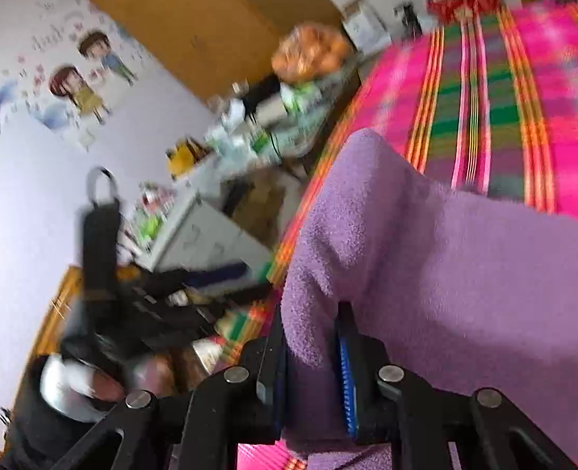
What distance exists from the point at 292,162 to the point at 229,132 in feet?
1.046

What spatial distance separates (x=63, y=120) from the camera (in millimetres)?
1349

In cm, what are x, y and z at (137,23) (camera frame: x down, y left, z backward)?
(-117.7, 88.6, -138.2)

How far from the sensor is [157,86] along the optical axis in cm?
165.9

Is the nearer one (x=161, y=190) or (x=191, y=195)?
(x=191, y=195)

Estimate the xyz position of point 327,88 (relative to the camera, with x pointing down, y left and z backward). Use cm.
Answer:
(-49.6, -12.4, -100.2)

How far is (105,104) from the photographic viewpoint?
148.4 cm

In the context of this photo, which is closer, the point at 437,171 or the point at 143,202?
the point at 437,171

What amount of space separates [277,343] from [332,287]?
28 mm

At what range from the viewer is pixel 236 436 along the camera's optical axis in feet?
0.208

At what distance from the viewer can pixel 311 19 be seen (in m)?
1.315

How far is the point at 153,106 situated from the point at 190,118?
0.247 metres

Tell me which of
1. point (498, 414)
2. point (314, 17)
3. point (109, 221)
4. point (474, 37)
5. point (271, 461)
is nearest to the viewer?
point (498, 414)

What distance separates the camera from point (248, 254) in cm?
150.1

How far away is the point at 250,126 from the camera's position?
3.490ft

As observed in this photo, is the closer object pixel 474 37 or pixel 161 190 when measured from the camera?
pixel 474 37

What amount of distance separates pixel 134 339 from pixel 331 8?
5.933 feet

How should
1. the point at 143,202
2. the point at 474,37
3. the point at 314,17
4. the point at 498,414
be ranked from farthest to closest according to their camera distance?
the point at 143,202
the point at 314,17
the point at 474,37
the point at 498,414

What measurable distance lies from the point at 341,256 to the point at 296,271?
1.7 centimetres

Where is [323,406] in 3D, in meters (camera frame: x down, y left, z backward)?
(0.049, -0.009, -0.082)

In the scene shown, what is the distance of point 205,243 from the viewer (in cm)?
136.8

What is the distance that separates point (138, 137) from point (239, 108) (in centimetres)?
82.5

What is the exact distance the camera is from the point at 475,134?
0.276 meters
